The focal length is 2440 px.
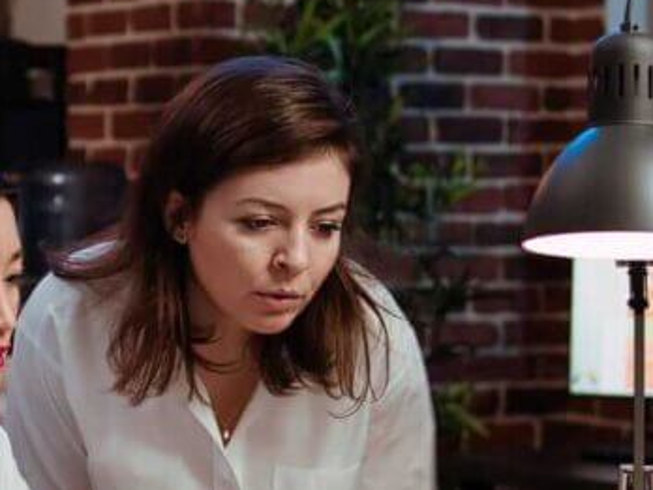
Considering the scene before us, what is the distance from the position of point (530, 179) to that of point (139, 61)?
37.0 inches

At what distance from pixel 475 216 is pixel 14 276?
3.14m

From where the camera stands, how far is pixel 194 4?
5006 mm

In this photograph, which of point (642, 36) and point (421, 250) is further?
point (421, 250)

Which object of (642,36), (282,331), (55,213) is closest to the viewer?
(642,36)

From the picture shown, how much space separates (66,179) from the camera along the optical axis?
4.97 metres

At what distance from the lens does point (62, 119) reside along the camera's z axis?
5465mm

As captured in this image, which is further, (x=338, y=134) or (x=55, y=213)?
(x=55, y=213)

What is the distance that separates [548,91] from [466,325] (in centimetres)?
56

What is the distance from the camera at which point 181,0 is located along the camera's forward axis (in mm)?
5042

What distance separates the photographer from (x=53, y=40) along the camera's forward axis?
18.8 ft

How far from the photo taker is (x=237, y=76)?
2664mm

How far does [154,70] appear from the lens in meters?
5.09

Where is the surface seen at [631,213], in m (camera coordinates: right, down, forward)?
(0.27, -0.03, 2.21)

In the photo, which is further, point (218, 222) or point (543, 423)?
point (543, 423)

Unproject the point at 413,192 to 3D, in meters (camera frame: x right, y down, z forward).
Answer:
(0.18, -0.11, 5.12)

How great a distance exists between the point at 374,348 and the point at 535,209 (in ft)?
1.83

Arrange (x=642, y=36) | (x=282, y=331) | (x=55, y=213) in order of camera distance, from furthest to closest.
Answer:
1. (x=55, y=213)
2. (x=282, y=331)
3. (x=642, y=36)

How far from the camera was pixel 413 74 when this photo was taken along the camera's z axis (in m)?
5.30

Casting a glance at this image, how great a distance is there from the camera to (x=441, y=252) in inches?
203

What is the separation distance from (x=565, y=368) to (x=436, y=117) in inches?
25.7

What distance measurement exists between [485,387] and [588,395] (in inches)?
19.2

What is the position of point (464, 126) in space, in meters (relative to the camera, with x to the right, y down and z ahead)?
(0.30, -0.26, 5.39)
